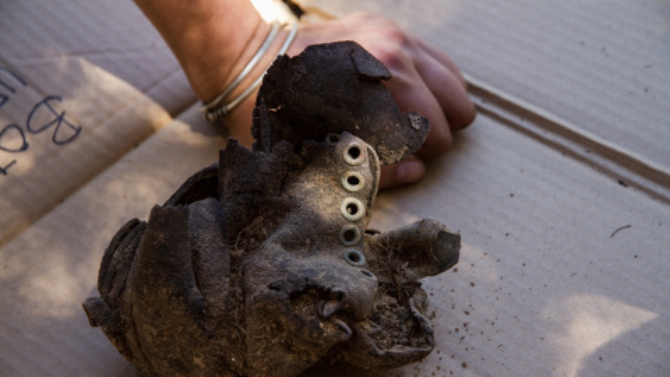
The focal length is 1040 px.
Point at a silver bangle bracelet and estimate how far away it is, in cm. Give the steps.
Position in the image: (228, 108)
Edges: (208, 120), (295, 21)
Size in pixels = √((295 - 208)² + (120 - 21)²) = 132 px
Real size ≈ 6.3 cm
Distance = focal length · real size / size in pixels = 1040 · 6.3 / 132 = 49.6 cm
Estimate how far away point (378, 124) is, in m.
0.408
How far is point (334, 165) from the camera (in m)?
0.395
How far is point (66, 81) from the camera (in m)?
0.529
